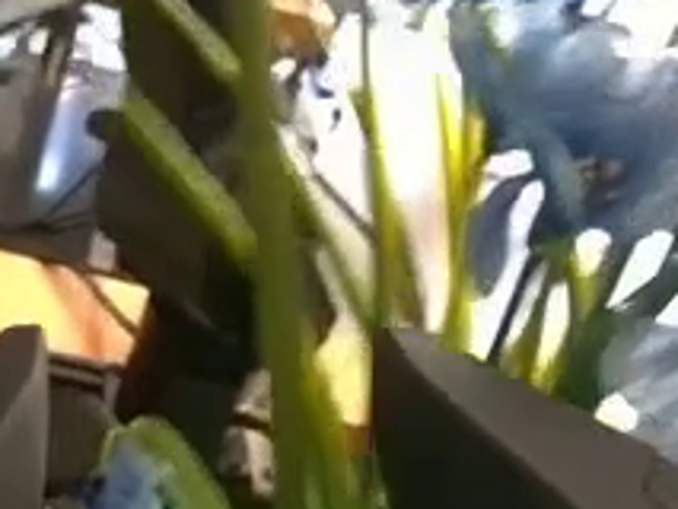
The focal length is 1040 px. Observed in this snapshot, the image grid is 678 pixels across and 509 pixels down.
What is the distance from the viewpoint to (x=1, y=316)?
503mm

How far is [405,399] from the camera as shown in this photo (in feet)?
0.326

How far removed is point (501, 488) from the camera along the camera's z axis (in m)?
0.082

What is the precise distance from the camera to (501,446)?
0.268ft

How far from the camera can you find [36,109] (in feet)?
8.452
